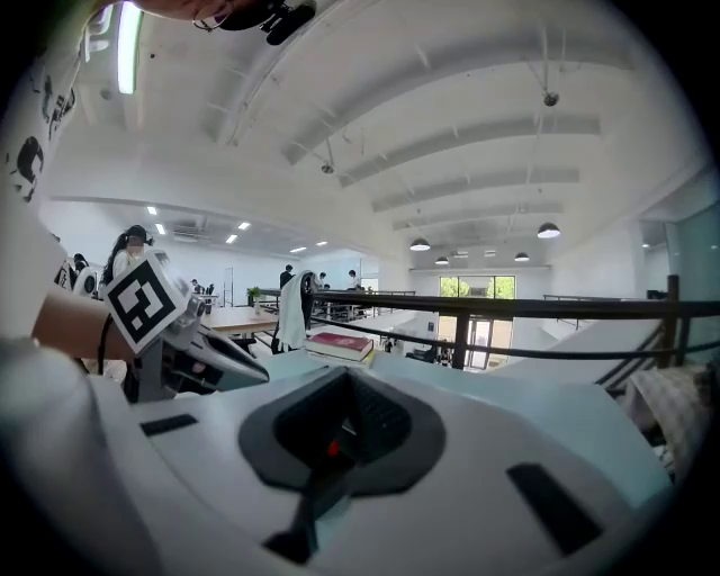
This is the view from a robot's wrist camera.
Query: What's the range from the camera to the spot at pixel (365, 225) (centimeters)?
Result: I'd say 479.0 cm.
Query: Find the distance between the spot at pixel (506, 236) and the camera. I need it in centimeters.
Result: The spot at pixel (506, 236) sits about 475.4 cm away.
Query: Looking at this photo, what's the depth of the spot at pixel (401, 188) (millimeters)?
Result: It's roughly 4161 mm from the lens.
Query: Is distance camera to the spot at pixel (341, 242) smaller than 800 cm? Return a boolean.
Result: True
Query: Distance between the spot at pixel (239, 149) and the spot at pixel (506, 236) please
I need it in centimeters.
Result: About 788.0 cm.
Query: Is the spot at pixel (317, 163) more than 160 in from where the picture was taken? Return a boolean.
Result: False
